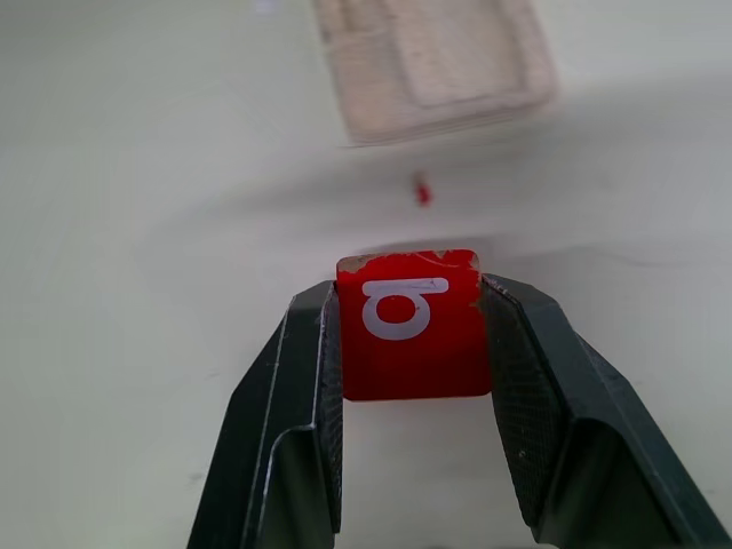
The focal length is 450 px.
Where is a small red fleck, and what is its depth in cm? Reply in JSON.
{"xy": [423, 191], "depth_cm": 12.6}
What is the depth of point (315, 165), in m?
0.129
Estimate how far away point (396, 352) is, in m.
0.094
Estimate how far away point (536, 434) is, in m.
0.065
